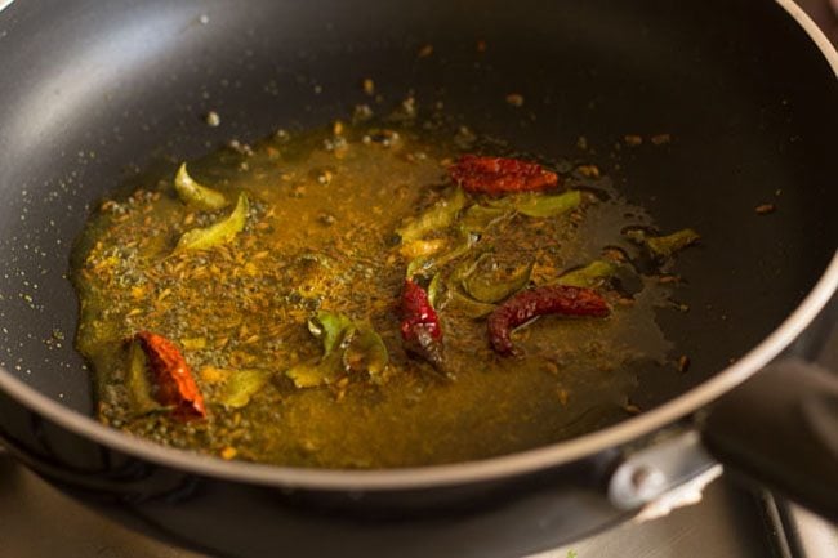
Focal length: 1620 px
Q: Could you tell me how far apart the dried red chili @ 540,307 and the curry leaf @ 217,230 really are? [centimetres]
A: Best guess: 11.1 cm.
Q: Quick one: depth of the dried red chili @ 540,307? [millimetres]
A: Estimated at 496 mm.
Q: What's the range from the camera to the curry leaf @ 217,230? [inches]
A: Estimated at 20.8 in.
